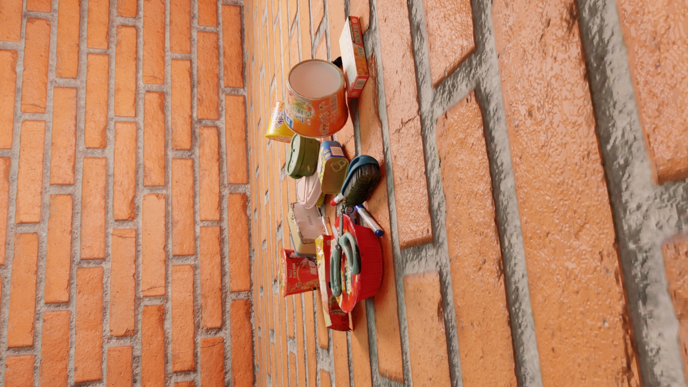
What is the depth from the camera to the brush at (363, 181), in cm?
97.3
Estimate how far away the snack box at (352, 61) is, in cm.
105.0
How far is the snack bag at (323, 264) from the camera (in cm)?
110.2
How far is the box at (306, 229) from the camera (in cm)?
134.9
